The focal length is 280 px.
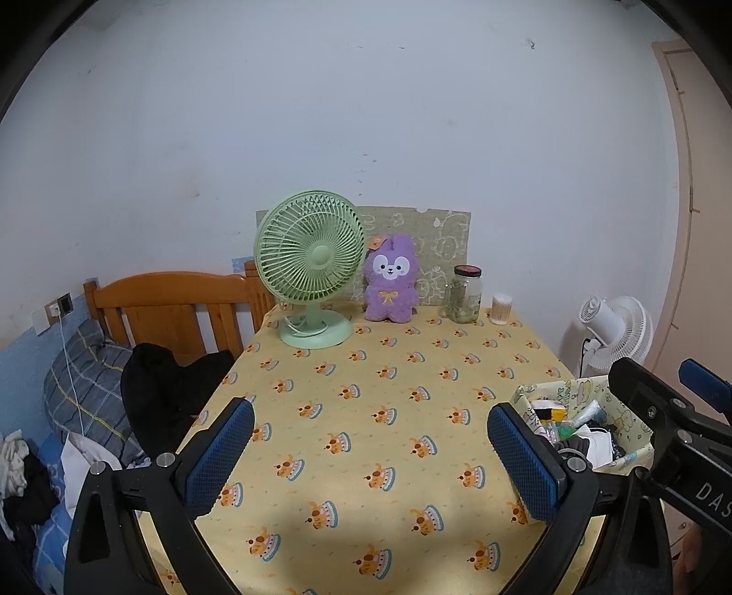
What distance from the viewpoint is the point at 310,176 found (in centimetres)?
66.7

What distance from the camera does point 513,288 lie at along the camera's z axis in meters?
0.785

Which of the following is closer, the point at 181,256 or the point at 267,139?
the point at 267,139

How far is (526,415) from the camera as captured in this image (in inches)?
10.82

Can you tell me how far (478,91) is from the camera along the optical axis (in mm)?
544

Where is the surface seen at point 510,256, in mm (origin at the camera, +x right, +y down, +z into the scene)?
(418, -185, 746)

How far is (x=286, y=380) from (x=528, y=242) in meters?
0.752

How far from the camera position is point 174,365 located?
0.755m

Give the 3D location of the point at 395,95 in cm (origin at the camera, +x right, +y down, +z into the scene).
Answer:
(6.9, -58.9, 56.6)

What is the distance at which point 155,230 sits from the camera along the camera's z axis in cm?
70.5

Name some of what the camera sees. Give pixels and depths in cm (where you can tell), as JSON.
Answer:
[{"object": "clear glass jar", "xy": [464, 296]}, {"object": "small white cylindrical tub", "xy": [500, 308], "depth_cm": 69.0}, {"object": "purple plush toy", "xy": [390, 279], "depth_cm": 68.0}, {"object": "wooden bed headboard", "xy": [174, 311], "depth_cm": 79.9}, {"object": "mint-green plastic desk fan", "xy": [309, 270], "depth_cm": 48.3}]

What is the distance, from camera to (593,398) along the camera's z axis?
0.318 m

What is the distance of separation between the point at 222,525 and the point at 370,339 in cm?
48.1

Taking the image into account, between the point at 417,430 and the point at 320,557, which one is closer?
the point at 320,557

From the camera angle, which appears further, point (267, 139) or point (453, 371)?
point (267, 139)

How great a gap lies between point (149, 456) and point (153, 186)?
0.831m

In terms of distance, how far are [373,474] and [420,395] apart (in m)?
0.177

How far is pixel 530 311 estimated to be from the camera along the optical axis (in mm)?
814
